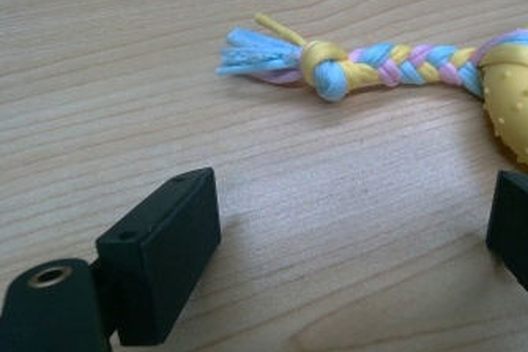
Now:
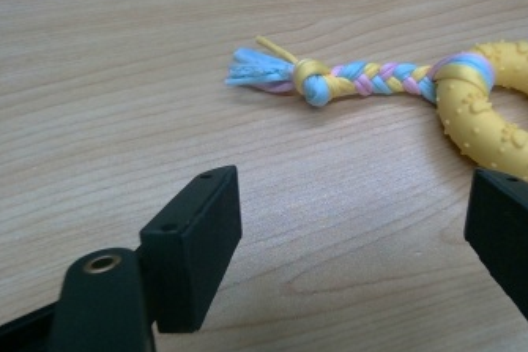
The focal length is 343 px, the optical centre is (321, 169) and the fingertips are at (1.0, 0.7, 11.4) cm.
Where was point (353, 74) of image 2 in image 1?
[377, 60]
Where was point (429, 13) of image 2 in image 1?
out of view
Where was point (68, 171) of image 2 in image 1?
[20, 184]
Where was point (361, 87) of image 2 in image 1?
[387, 76]
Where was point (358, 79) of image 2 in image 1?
[383, 66]
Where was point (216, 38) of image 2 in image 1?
[209, 18]
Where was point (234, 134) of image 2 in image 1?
[227, 137]
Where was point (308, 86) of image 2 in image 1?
[319, 74]
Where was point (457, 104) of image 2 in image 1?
[516, 97]
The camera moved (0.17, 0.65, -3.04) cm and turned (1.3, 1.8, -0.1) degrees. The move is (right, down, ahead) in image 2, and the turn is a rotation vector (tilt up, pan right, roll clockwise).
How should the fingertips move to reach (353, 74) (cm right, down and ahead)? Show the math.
In image 1: (377, 60)
Lens distortion: small
With the camera's turn undone = (377, 60) rotated by (-1.3, -1.8, 0.1) degrees = (366, 69)
Disparity in x = 366 - 353 = 13 px
Pixels from centre = 366 - 321 = 45 px
Depth = (focal length · move right - pixels from centre · move ahead) / disparity = (343 · 0.17 - 45 · (-3.04)) / 13 = (58.31 - (-136.8)) / 13 = 195.11 / 13 = 15.0 cm
Right of the camera = (x - centre x) · depth / focal length = (353 - 321) · 15.0 / 343 = 1.4 cm
Down from the camera = (y - centre y) · depth / focal length = (74 - 169) · 15.0 / 343 = -4.2 cm
Offset = (right, down, depth) - fingertips = (1.4, -4.2, 15.0) - (1.0, 0.7, 11.4) = (0.4, -4.9, 3.6) cm
Between the fingers? no
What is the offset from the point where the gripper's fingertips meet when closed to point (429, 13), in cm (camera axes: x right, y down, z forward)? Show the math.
In image 1: out of view, so can't triangulate
Estimated depth ≈ 19.4 cm
Right of the camera = (x - centre x) · depth / focal length = (429 - 321) · 19.4 / 343 = 6.1 cm
Down from the camera = (y - centre y) · depth / focal length = (13 - 169) · 19.4 / 343 = -8.8 cm
Offset = (right, down, depth) - fingertips = (6.1, -8.8, 19.4) - (1.0, 0.7, 11.4) = (5.1, -9.5, 8.0) cm
Between the fingers? no
